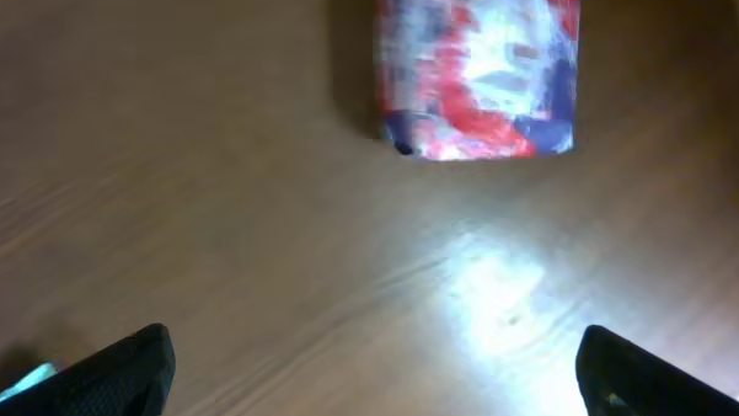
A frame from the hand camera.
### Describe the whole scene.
The view looks down on a brown, wood-like surface with a bright patch of reflected light. A shiny item with a red, white and blue-purple pattern is at the top, partly cut off, and a small pale blue-green bit of something shows at the lower left. Two dark gripper fingertips reach in at the bottom corners, and the picture is somewhat blurry.

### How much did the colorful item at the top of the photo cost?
Can't tell from the photo.

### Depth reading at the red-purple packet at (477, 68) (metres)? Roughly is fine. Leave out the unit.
0.23

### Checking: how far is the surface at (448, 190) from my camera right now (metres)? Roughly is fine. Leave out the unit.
0.31

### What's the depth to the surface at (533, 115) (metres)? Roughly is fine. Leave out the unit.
0.25

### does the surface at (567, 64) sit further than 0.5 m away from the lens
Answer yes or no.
no

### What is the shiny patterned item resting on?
It is resting on a brown, wood-like surface.

